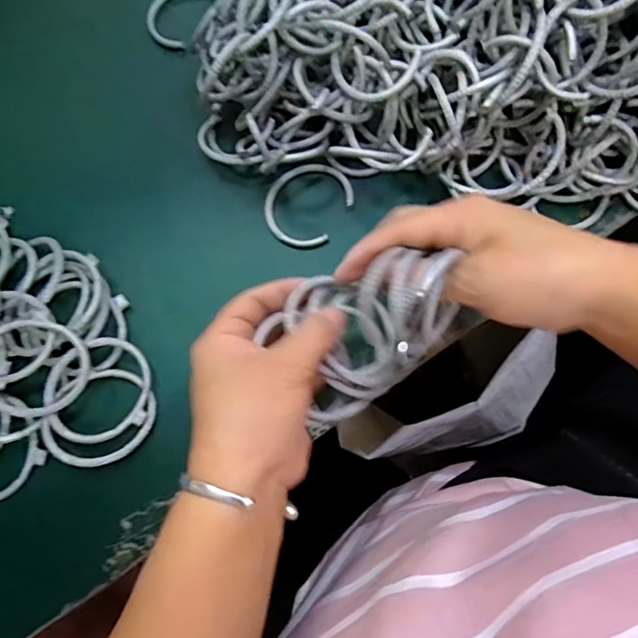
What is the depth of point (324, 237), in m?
0.352
